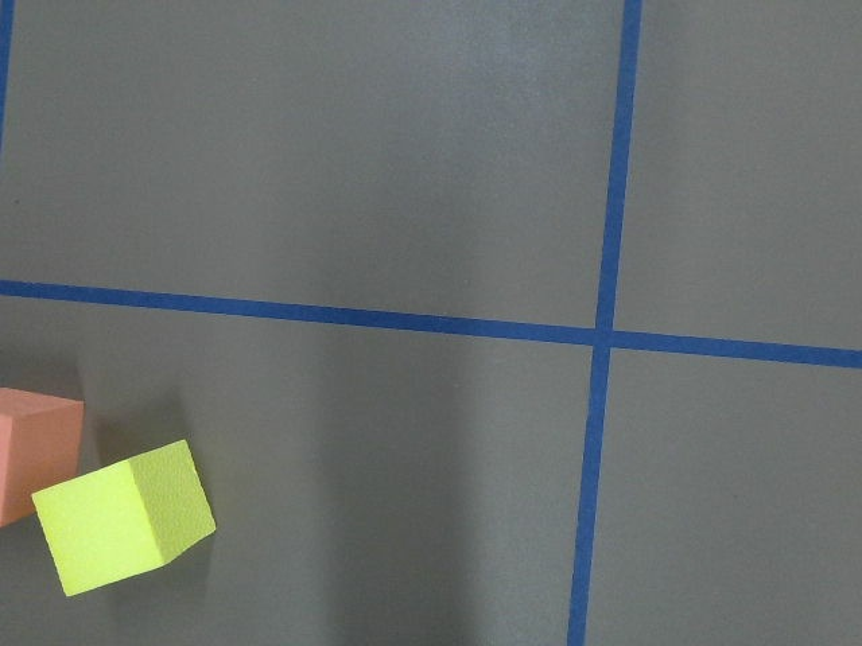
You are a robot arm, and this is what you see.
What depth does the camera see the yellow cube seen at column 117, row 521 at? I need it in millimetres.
The yellow cube seen at column 117, row 521 sits about 331 millimetres away.

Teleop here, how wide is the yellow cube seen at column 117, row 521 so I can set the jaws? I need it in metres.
Best guess: 0.059 metres.

